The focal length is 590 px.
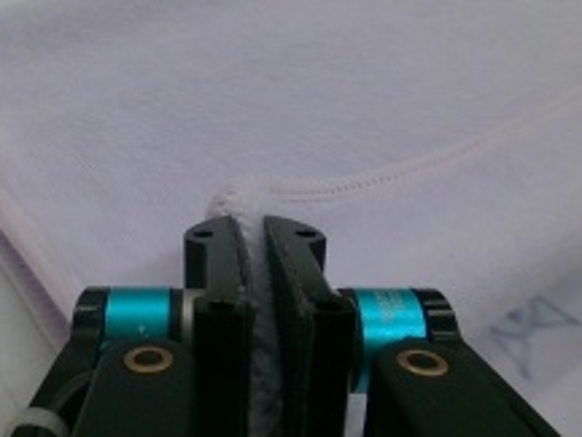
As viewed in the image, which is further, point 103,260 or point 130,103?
point 130,103

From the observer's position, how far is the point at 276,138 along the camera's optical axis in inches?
7.57

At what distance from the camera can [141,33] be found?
20.6 cm

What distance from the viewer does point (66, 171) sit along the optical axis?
159mm

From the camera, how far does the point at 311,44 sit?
0.755 feet

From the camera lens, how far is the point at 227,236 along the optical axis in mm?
99

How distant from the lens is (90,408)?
60 millimetres

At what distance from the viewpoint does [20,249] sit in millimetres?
130

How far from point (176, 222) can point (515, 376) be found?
9.2 centimetres

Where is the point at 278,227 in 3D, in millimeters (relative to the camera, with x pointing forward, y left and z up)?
(105, 3, -2)

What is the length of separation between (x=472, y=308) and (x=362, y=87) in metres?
0.103

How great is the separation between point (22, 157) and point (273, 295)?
0.100m

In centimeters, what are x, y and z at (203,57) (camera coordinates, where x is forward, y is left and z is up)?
(20.7, 3.2, 5.7)

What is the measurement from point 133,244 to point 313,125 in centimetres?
8.1

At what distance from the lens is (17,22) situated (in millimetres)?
189

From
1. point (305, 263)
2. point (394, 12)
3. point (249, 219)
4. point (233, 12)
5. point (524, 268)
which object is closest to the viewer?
point (305, 263)

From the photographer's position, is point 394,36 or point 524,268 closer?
point 524,268

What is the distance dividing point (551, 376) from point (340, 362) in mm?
100

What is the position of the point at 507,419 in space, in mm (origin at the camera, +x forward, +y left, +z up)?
(65, -22, -21)

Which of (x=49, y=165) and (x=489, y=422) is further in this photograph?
(x=49, y=165)

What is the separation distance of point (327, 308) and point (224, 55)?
151 millimetres

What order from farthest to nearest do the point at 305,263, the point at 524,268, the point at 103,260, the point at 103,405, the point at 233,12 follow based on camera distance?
1. the point at 233,12
2. the point at 524,268
3. the point at 103,260
4. the point at 305,263
5. the point at 103,405

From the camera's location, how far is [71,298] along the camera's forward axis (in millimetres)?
121
